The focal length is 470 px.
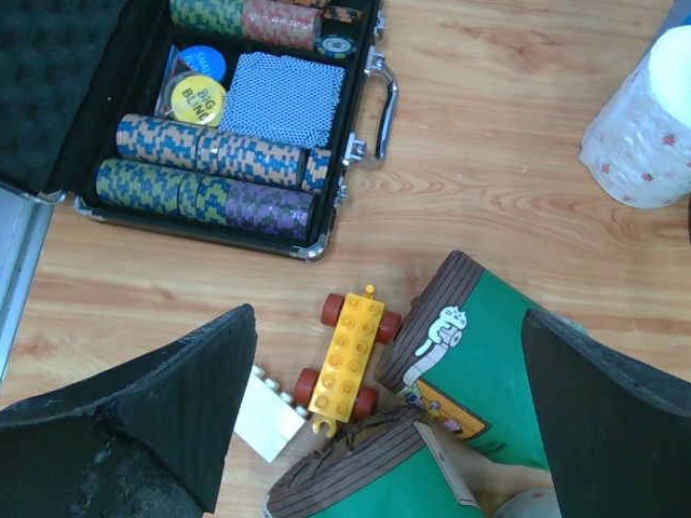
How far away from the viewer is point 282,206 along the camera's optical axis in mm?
381

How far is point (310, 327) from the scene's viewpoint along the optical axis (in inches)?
15.61

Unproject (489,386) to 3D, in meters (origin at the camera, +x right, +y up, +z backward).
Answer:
(0.091, -0.081, -0.286)

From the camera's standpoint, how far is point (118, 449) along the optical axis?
0.075m

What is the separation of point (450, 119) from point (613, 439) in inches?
16.13

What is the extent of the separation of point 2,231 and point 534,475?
1.713 feet

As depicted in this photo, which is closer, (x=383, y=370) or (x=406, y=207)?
(x=383, y=370)

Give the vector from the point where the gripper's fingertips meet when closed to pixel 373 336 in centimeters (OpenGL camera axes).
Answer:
(0.9, -4.2, -21.9)

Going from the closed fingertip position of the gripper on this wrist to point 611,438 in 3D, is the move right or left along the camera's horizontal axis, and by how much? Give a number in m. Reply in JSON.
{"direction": "right", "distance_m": 0.039}

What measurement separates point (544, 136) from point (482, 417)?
0.295 meters

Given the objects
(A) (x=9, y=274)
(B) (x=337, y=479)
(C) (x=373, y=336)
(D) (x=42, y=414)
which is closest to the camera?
(D) (x=42, y=414)

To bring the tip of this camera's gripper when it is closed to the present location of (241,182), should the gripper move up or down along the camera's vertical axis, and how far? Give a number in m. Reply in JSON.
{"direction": "up", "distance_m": 0.081}

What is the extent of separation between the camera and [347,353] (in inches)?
14.31

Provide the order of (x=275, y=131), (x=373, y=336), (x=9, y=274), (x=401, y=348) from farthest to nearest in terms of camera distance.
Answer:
1. (x=9, y=274)
2. (x=275, y=131)
3. (x=373, y=336)
4. (x=401, y=348)

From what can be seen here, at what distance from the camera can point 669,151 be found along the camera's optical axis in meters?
0.340

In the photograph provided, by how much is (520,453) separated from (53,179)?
1.328 feet

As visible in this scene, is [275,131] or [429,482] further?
[275,131]

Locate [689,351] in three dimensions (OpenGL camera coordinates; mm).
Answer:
(304, -82, -379)

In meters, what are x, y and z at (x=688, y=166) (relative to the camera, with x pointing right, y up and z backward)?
(0.273, 0.074, -0.343)

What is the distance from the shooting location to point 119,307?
1.335 ft

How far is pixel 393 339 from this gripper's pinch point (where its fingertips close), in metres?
0.171

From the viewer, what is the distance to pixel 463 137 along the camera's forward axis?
447mm

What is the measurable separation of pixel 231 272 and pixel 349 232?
0.352 feet

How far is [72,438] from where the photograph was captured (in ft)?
0.211

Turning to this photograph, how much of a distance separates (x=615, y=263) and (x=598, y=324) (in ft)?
0.201

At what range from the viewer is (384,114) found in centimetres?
44.5

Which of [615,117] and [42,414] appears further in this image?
[615,117]
